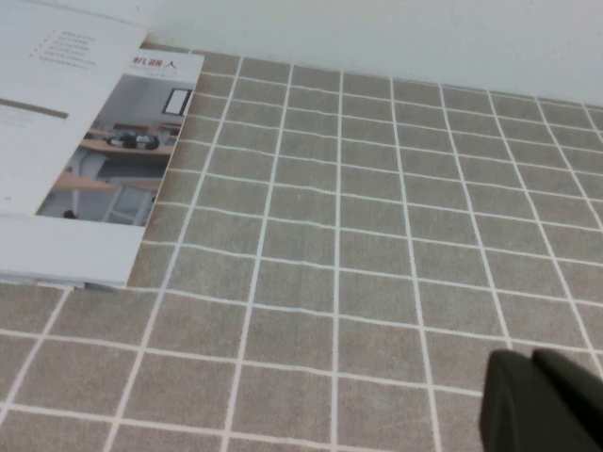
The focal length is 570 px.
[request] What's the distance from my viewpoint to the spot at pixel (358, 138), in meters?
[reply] Close to 0.486 m.
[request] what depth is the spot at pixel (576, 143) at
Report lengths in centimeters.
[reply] Somewhere near 53.5 cm.
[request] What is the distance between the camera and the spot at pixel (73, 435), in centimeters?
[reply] I'd estimate 25.5 cm.
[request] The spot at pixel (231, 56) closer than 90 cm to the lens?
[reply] Yes
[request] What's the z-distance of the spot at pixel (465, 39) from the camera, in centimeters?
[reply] The camera is 56.0 cm from the spot at pixel (465, 39).
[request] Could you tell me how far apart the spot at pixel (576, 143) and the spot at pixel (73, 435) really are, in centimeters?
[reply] My estimate is 48.6 cm.
